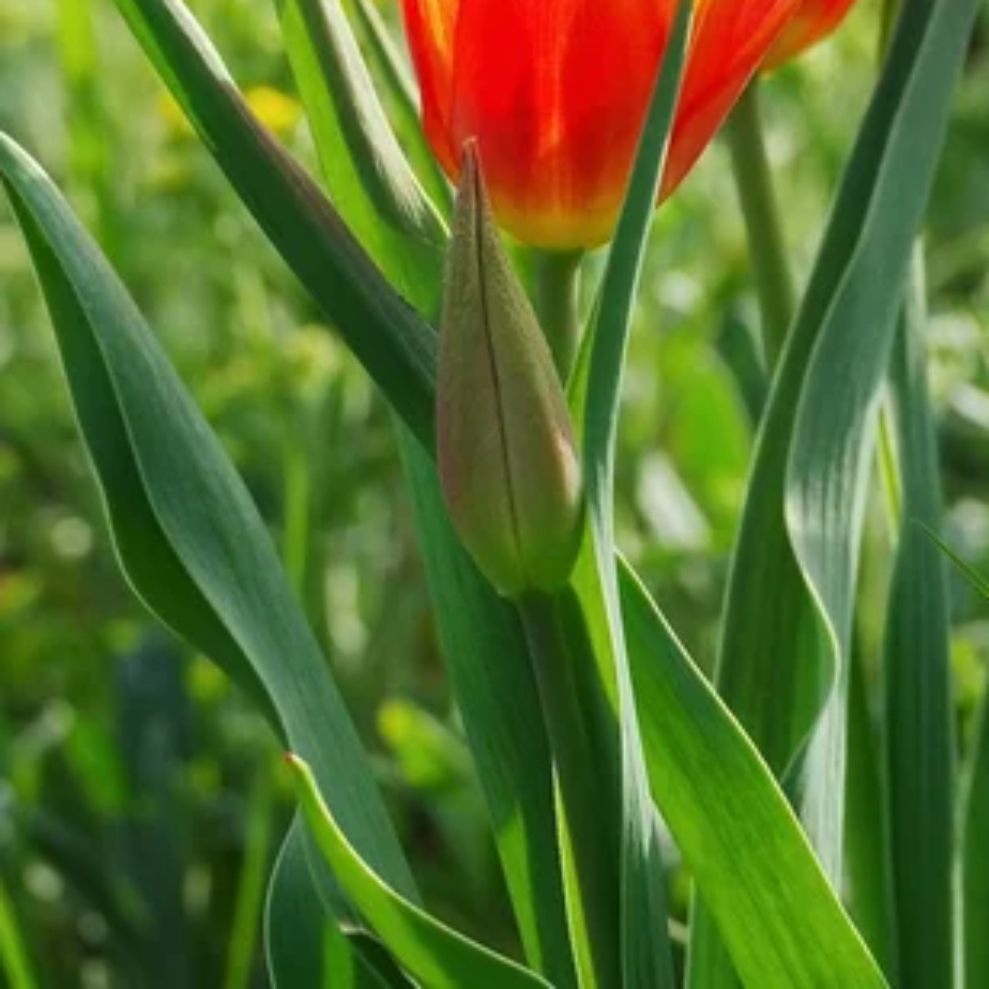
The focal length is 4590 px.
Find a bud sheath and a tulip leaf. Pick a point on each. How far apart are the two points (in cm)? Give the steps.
Bud sheath: pixel (502, 412), depth ≈ 46.3 cm
Tulip leaf: pixel (319, 17), depth ≈ 50.1 cm
Gap across the image ≈ 4.6 cm
Depth gap = 50.1 − 46.3 = 3.8 cm
Total distance = √(gap across the image² + depth gap²) = √(4.6² + 3.8²) = 6.0 cm
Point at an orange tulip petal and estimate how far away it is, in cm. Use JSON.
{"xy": [560, 33], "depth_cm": 48.6}
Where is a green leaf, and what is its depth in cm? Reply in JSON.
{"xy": [875, 271], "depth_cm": 51.9}
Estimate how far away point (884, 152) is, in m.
0.533
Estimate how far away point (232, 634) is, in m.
0.499
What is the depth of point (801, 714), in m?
0.528
